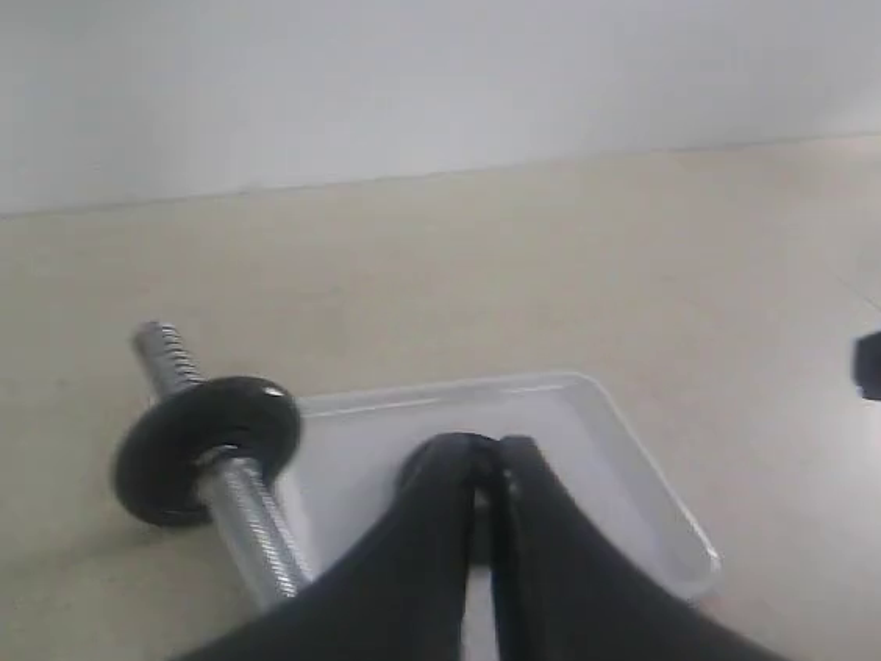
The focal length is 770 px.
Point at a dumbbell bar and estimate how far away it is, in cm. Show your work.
Position in the image: (199, 460)
Edge pixels: (172, 526), (274, 385)
Size in the image = sqrt((274 - 172)^2 + (526 - 385)^2) = 174 px
Physical size: about 9.4 cm
Distance from the camera = focal length * physical size / size in the image = 770 * 9.4 / 174 = 41.6 cm
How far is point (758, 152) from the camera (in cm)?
109.7
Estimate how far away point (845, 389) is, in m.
0.687
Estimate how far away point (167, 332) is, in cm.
45.0
